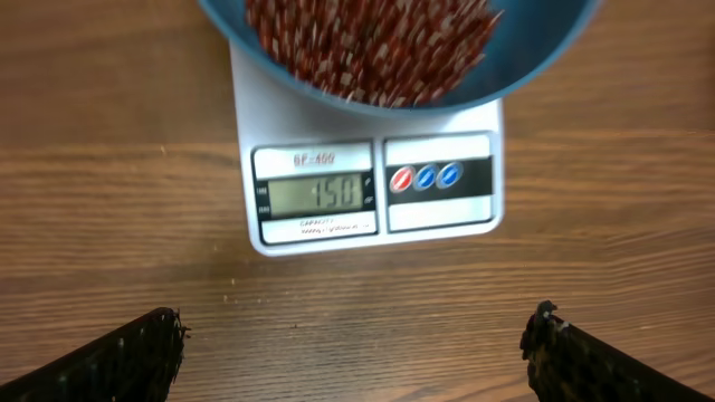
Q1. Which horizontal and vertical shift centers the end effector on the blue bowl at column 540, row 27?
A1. Right 79 mm / up 72 mm

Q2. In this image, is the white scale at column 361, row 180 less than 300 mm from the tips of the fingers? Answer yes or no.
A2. Yes

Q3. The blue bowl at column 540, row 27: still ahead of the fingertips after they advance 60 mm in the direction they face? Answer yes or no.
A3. Yes

